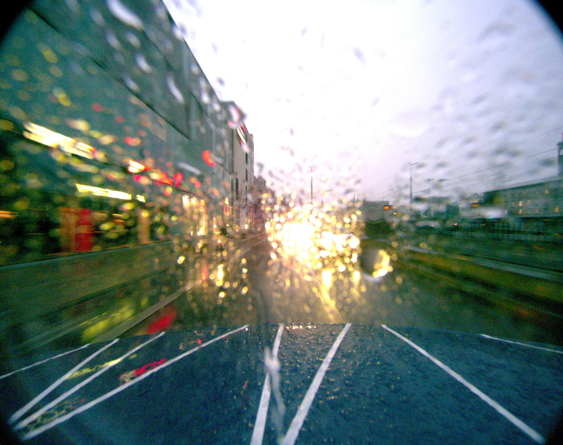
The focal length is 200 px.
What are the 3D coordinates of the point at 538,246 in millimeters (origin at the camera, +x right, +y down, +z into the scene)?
(12004, 1001, 9284)

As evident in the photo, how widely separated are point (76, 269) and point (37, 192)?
1033 inches

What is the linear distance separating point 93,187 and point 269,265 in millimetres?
13187

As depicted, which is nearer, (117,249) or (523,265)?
(523,265)

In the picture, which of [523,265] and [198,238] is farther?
[198,238]

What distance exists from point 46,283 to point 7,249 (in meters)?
8.78

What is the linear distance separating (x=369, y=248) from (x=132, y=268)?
10.7 metres

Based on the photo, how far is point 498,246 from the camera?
9522mm

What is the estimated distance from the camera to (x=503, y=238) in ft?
30.9

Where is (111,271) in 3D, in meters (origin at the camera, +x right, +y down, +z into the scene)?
(-6.14, 1.67, 7.08)

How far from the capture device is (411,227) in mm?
7037

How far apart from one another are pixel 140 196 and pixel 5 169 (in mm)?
9241

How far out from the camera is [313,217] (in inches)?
1835

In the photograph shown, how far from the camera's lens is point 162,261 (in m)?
9.04

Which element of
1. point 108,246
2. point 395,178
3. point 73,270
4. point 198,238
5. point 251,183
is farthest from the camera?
point 251,183

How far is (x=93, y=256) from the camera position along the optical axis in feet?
29.9

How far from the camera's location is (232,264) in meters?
8.38

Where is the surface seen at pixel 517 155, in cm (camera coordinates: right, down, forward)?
(1166, -345, 983)

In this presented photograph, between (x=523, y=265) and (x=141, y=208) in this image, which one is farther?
(x=141, y=208)

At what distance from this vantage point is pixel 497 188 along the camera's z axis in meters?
10.8

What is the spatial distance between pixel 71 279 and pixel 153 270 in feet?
6.91

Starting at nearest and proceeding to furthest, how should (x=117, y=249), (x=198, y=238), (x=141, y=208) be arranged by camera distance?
(x=117, y=249)
(x=141, y=208)
(x=198, y=238)

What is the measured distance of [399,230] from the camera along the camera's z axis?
25.4 feet
